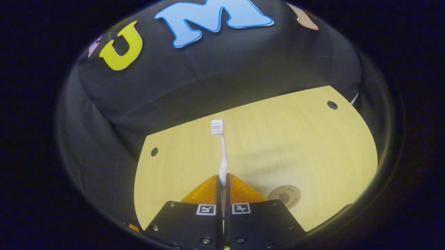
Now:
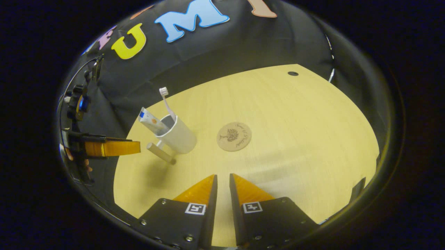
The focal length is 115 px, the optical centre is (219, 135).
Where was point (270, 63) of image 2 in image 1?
[306, 86]
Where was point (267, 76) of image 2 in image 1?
[310, 108]
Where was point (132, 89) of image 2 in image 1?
[132, 109]
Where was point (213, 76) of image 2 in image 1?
[242, 99]
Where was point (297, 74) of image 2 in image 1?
[336, 106]
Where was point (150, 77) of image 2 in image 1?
[154, 97]
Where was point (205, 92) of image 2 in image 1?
[237, 127]
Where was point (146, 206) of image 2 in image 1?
out of view
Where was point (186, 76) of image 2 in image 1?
[205, 98]
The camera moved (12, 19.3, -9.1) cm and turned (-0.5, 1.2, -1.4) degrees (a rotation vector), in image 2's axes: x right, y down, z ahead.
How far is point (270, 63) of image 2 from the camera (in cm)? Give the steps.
Match in image 1: (306, 86)
Lens distortion: too large to triangulate
Depth by eye ≈ 45.5 cm
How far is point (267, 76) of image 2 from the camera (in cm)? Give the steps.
Match in image 1: (310, 108)
Lens distortion: too large to triangulate
Depth by eye ≈ 41.6 cm
